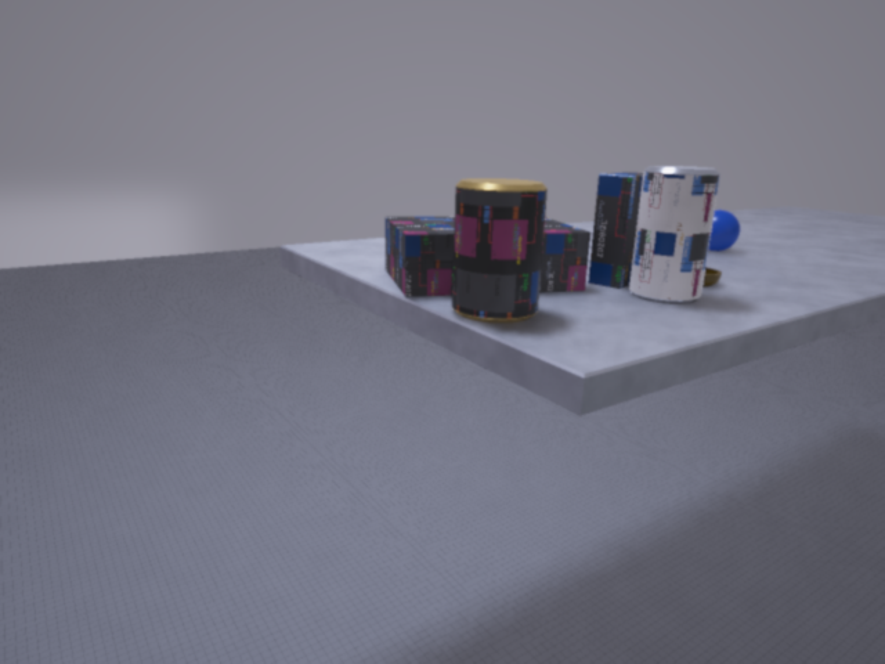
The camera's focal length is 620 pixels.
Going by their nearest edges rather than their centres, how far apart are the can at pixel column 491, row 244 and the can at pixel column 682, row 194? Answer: ~0.116m
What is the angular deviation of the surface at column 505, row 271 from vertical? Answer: ~0 deg
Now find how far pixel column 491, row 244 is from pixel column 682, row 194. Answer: ~0.191m
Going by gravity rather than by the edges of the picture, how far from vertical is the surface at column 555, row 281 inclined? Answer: ~0 deg
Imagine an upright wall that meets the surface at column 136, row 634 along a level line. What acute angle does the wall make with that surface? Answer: ~90 deg
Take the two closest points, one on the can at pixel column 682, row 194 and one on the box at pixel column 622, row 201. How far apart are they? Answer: ~0.011m
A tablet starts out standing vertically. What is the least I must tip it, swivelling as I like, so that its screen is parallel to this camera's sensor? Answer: ~18 deg
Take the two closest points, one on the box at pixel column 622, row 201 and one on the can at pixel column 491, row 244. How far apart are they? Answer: ~0.125m
